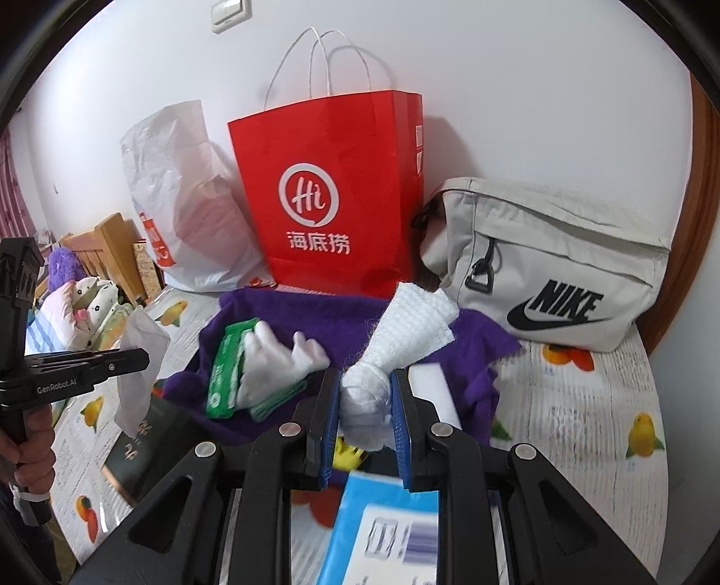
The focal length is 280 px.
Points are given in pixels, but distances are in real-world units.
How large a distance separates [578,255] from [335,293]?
1.067ft

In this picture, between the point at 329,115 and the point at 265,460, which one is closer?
the point at 265,460

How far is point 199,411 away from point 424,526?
0.266m

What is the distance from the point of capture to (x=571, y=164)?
0.274 meters

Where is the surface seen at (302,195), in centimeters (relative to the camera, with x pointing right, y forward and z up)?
(-7.7, 31.4, 13.6)

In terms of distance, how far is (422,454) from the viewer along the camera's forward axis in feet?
0.219

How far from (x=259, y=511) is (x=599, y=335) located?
0.382 metres

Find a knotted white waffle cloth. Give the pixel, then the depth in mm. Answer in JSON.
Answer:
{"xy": [414, 329], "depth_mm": 127}

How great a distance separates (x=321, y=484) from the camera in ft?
0.203

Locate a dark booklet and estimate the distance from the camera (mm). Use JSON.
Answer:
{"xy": [148, 446], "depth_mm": 174}

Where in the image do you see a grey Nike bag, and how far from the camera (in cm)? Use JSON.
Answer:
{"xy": [549, 266], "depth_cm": 24.8}

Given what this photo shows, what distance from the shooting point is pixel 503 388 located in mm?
270

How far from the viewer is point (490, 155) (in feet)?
1.039

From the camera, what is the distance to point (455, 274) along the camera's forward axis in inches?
12.61

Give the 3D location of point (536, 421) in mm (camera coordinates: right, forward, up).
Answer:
(180, 233, -122)

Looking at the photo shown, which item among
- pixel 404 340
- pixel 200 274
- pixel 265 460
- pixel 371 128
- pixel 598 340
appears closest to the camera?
pixel 265 460

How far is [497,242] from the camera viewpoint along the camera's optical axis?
271 millimetres

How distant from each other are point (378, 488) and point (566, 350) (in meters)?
0.296

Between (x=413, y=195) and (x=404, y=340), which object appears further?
(x=413, y=195)

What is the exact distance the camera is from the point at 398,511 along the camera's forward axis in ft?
0.475
